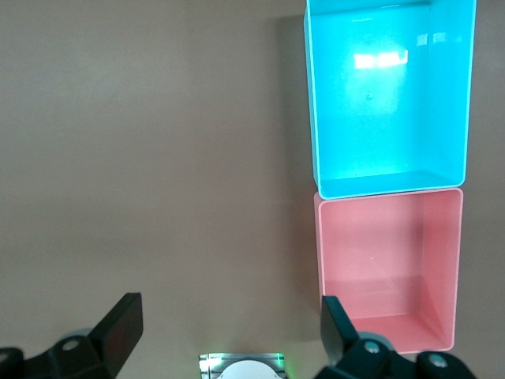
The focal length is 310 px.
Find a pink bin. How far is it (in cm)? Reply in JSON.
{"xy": [388, 248], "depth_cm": 62.8}
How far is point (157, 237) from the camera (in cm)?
63.1
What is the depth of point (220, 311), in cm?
67.0
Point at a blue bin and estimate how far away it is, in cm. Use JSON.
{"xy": [390, 61], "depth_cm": 54.5}
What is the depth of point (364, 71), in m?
0.550
